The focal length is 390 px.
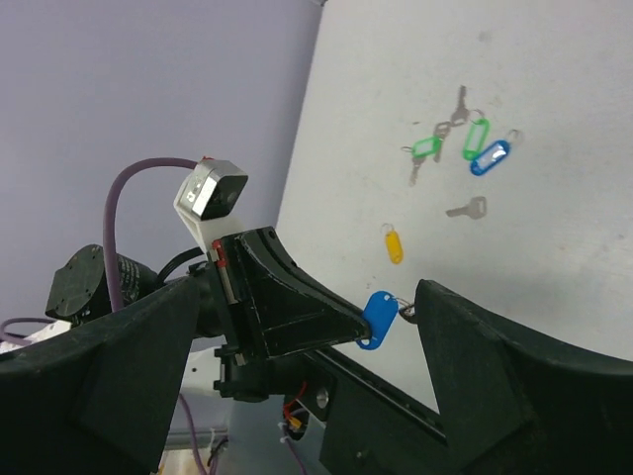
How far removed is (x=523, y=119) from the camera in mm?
393

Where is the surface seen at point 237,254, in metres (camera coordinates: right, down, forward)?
(-0.057, 0.014, 0.292)

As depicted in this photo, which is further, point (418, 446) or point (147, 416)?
point (418, 446)

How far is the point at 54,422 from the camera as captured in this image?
0.213 feet

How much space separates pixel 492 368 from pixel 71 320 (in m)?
0.284

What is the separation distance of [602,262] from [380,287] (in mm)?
269

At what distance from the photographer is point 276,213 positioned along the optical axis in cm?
92.9

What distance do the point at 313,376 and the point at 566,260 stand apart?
0.412 metres

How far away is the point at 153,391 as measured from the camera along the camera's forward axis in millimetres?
106

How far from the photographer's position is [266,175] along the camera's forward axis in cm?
90.9

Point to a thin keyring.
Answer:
(401, 301)

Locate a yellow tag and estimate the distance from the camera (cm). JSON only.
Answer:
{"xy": [395, 244], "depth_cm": 52.2}

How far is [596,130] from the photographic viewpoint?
330mm

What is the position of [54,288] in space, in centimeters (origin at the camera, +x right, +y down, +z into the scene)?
(-19.5, 3.9, 28.9)

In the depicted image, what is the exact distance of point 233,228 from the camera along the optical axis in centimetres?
31.6

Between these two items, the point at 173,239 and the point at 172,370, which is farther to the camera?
the point at 173,239

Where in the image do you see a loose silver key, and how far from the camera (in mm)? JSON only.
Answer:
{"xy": [467, 208], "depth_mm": 432}

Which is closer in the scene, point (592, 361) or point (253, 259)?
point (592, 361)

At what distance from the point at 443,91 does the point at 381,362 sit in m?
0.360

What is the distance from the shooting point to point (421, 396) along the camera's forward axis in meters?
0.435
